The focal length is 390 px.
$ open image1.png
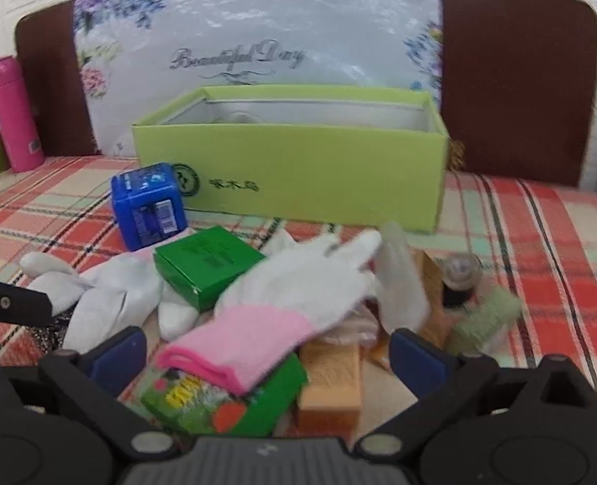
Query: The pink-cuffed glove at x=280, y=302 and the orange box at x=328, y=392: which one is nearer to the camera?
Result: The orange box.
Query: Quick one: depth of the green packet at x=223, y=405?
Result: 16.3 cm.
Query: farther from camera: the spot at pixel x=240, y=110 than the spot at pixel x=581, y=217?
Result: Yes.
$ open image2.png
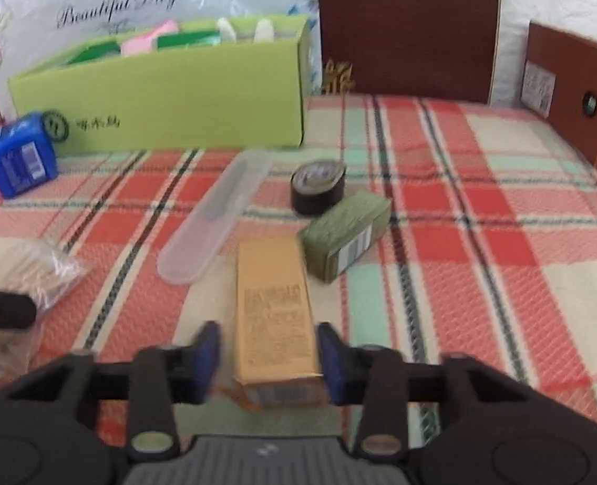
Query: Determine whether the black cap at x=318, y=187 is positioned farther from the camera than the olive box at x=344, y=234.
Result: Yes.
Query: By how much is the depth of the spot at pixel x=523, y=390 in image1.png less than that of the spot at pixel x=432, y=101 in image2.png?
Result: 32.3 cm.
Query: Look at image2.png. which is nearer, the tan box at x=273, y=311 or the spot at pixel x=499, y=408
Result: The spot at pixel x=499, y=408.
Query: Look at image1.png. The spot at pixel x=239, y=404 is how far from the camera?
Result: 16.0 cm.
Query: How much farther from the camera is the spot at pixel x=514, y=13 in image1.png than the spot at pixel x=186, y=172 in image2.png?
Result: 4.4 cm.
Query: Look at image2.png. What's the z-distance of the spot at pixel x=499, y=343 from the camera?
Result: 16.7 cm.
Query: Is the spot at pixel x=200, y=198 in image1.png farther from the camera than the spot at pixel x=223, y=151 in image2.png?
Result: Yes.
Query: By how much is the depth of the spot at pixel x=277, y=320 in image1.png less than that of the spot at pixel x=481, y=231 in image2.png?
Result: 3.4 cm.
